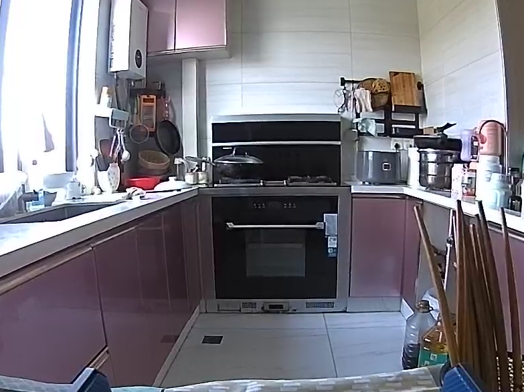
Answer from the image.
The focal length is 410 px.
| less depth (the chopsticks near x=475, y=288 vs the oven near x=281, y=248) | chopsticks |
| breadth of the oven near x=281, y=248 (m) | 0.82 |
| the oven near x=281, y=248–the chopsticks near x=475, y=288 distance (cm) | 219 |
